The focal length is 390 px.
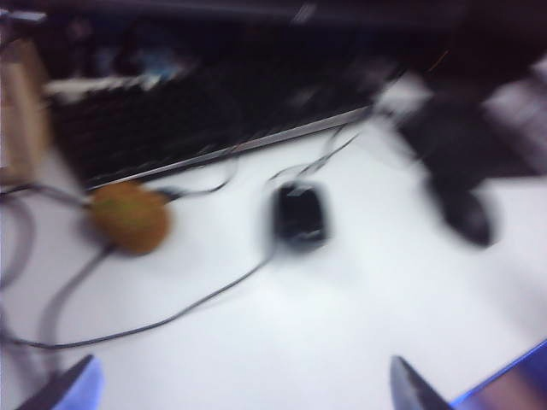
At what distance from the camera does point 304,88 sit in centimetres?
54.9

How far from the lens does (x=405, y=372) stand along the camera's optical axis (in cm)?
8.6

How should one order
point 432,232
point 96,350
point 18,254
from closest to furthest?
point 96,350 → point 18,254 → point 432,232

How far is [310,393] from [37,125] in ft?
1.118

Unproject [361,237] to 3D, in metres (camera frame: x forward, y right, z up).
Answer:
(0.418, 0.088, -0.033)

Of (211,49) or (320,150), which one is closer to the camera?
(320,150)

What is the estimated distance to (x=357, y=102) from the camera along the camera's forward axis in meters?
0.558

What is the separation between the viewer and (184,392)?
11.03 inches

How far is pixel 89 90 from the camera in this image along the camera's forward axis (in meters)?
0.445

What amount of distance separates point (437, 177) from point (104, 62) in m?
0.437

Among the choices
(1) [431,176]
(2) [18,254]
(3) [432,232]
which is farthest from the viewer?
(1) [431,176]

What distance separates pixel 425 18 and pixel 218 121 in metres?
0.366

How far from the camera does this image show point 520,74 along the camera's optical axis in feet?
2.335

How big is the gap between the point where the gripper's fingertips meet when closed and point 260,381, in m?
0.221

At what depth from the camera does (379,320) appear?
349mm

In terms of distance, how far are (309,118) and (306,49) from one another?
0.175 meters

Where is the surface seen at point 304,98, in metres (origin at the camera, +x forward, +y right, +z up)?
(0.533, 0.033, 0.148)

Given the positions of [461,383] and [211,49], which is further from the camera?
[211,49]

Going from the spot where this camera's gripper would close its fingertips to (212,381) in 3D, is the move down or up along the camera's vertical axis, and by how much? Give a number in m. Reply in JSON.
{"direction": "down", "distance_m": 0.092}

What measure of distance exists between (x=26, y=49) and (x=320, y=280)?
32.5cm

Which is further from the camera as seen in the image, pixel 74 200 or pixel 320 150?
pixel 320 150

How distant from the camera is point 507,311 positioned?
382 mm

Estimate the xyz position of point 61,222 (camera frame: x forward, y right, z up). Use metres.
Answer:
(0.359, -0.202, -0.015)

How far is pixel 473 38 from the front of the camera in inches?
27.50

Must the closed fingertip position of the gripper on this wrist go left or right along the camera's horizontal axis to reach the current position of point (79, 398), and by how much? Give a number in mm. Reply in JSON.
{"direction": "left", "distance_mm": 34}

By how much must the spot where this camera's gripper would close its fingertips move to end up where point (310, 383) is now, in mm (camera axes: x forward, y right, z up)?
(205, 32, -99)

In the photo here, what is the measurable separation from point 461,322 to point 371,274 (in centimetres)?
9.1
